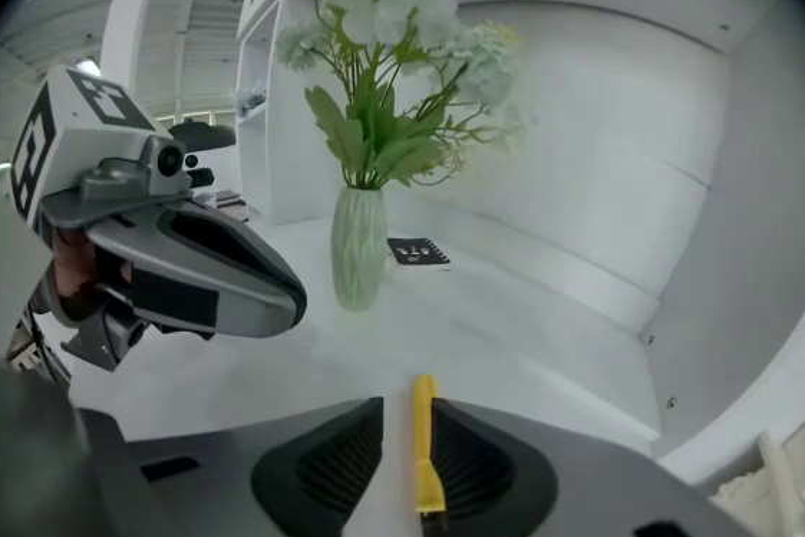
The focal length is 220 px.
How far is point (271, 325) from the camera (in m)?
0.09
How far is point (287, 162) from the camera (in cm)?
37.3
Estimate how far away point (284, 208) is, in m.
0.42
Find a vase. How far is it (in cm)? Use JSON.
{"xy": [360, 221], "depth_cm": 17.2}
